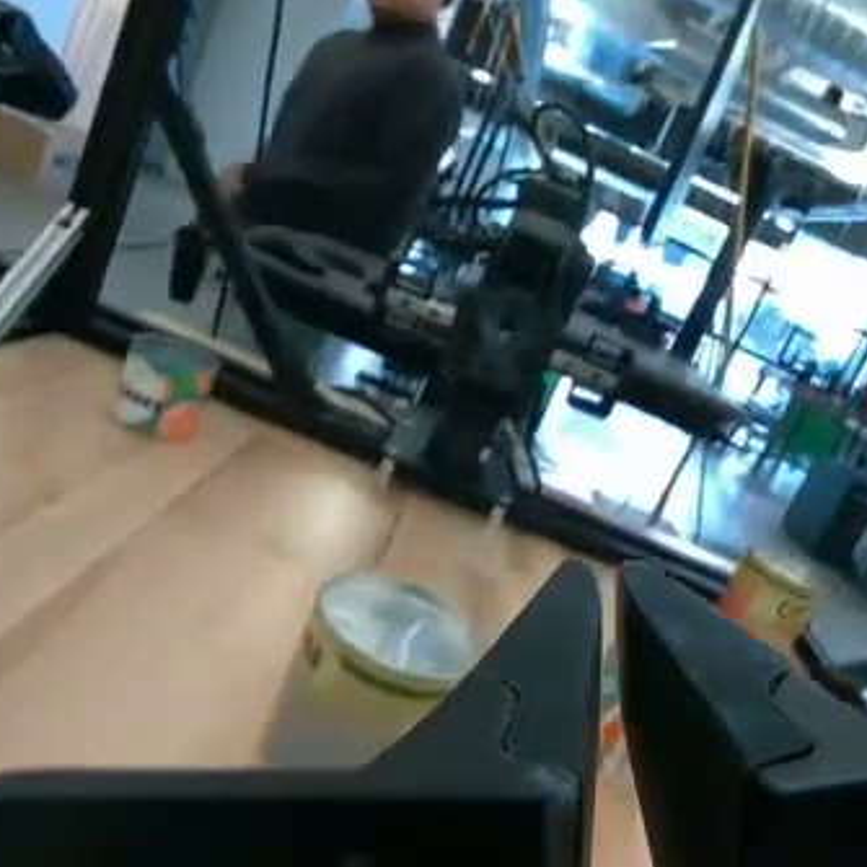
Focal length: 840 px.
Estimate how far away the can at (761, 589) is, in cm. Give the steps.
Physical size ≈ 6.4 cm
Edge pixels: (732, 575), (811, 615)
Apparent size = √((811 - 732)² + (615 - 575)²) = 89 px
Distance = focal length · physical size / apparent size = 840 · 6.4 / 89 = 60.4 cm
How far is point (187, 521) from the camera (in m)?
0.516
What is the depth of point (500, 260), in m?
0.596
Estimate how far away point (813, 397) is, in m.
5.017
